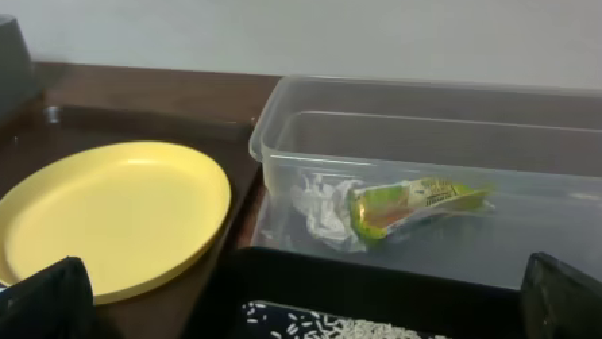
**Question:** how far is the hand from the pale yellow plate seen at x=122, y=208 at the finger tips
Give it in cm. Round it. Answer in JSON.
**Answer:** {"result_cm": 31}

